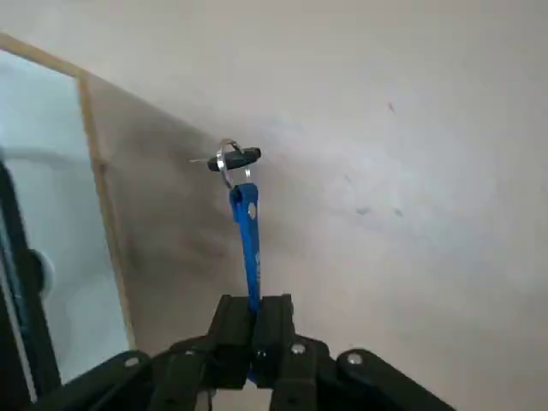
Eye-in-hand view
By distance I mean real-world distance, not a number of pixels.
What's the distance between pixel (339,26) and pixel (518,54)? 16.6 centimeters
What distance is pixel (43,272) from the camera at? 24.4 centimeters
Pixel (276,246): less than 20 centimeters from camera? no
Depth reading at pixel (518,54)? 30.1 centimeters
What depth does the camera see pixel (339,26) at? 30.5 centimeters
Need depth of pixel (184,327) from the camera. 35.8 centimeters
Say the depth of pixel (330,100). 31.6 centimeters
